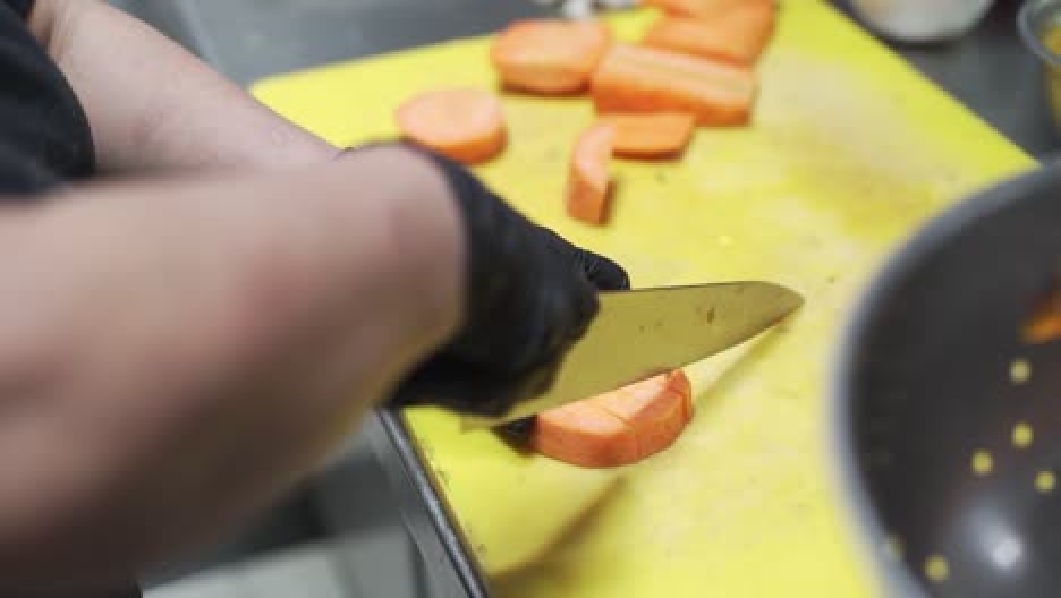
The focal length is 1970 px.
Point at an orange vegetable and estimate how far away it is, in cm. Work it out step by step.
Pixel: (617, 424)
Endpoints: (531, 447), (690, 402)
Span in the image = √((690 - 531)² + (447 - 402)²) = 165 px
Real span ≈ 8.3 cm
Distance = focal length · real span / span in the image = 1970 · 8.3 / 165 = 99.1 cm
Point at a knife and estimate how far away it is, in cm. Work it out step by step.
Pixel: (654, 340)
Endpoints: (463, 417), (790, 291)
Span in the image = √((790 - 463)² + (417 - 291)²) = 350 px
Real span ≈ 17.2 cm
Distance = focal length · real span / span in the image = 1970 · 17.2 / 350 = 96.8 cm
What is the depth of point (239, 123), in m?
1.015
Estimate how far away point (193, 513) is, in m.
0.670
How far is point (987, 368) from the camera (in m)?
0.797
